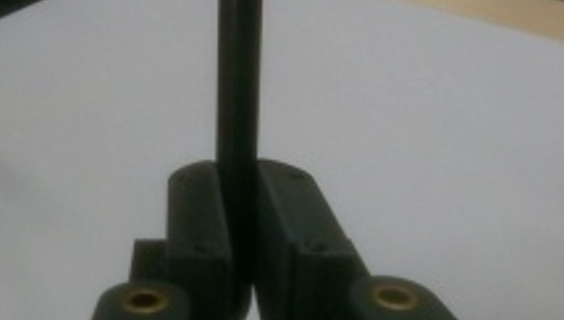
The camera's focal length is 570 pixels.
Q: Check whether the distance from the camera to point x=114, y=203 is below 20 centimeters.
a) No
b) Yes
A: a) No
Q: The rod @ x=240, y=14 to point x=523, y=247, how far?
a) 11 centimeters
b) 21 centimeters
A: b) 21 centimeters
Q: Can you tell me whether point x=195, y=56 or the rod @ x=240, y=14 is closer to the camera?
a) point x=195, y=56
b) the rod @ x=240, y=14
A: b) the rod @ x=240, y=14
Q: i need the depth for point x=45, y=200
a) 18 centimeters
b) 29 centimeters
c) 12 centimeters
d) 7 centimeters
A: b) 29 centimeters
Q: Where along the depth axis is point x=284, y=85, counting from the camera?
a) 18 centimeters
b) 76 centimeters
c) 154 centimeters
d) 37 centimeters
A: d) 37 centimeters
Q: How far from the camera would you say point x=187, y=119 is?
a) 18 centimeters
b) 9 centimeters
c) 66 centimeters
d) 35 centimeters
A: d) 35 centimeters
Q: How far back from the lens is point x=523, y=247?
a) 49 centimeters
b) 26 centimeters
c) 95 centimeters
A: b) 26 centimeters
